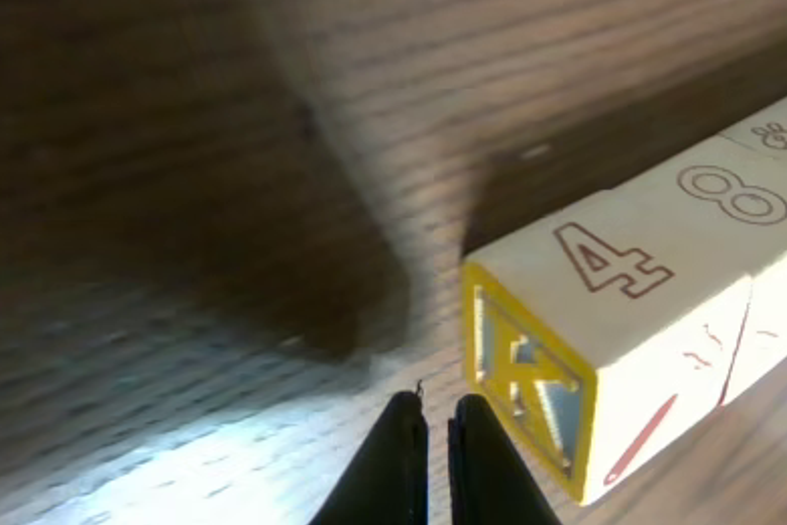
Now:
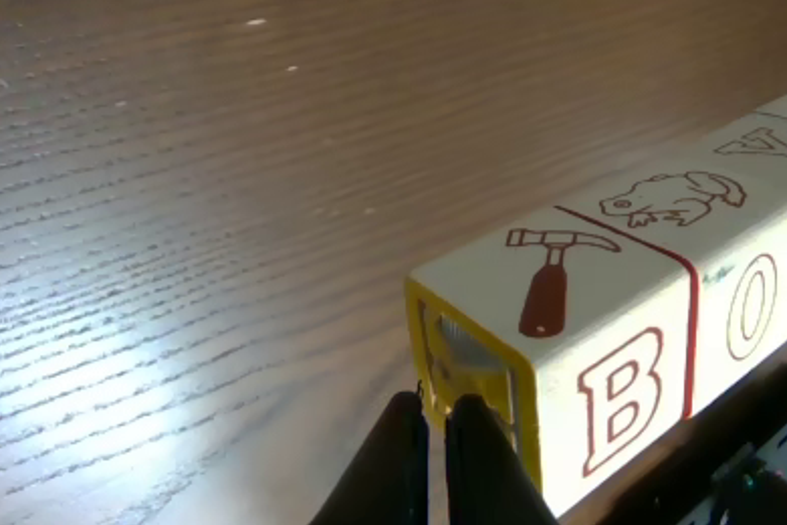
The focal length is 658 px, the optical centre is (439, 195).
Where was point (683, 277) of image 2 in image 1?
moved
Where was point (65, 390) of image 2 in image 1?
out of view
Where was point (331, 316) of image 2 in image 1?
hidden
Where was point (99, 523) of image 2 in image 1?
out of view
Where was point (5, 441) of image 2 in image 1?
out of view
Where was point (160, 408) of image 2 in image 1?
out of view
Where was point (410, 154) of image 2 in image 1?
hidden
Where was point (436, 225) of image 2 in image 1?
hidden
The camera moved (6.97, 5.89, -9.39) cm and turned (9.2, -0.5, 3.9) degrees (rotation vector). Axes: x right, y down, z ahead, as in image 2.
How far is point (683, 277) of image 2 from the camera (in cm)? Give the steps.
In image 1: it moved, so can't triangulate
Depth by eye: about 9.9 cm
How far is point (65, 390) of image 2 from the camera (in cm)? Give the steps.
In image 1: out of view, so can't triangulate
Depth by eye: about 19.0 cm
